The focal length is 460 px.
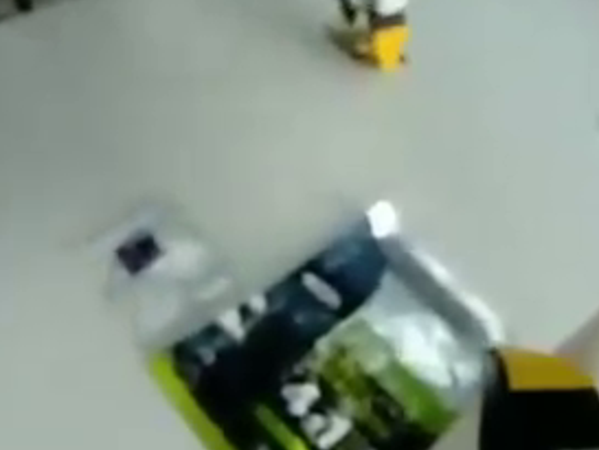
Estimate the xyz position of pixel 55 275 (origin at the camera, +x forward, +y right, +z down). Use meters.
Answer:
(0.215, -0.122, 0.030)

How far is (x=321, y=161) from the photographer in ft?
1.002

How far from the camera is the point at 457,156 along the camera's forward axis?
0.335m

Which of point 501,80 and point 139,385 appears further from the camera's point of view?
point 501,80

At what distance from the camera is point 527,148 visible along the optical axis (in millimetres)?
364

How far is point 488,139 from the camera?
0.359 metres

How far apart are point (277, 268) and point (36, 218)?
0.453ft

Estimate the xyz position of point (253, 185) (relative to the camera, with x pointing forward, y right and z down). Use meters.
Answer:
(0.281, -0.028, -0.024)

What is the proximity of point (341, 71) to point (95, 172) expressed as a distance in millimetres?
223

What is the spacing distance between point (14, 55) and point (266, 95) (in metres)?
0.220

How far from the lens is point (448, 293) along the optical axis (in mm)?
255

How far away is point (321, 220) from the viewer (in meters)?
0.274

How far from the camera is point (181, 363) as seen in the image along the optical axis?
7.98 inches

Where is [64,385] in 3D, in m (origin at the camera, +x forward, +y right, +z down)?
(0.183, -0.101, 0.077)

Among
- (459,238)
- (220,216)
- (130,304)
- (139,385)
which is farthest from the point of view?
(459,238)

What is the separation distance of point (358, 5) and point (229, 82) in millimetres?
119

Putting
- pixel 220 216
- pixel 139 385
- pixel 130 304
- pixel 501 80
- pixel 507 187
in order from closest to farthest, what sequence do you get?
1. pixel 139 385
2. pixel 130 304
3. pixel 220 216
4. pixel 507 187
5. pixel 501 80

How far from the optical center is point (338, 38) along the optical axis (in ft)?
1.365

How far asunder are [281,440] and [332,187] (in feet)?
0.519

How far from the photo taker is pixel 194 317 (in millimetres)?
220

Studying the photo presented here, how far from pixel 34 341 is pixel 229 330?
9.4 centimetres

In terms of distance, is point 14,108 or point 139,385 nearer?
point 139,385

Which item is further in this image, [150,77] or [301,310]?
[150,77]
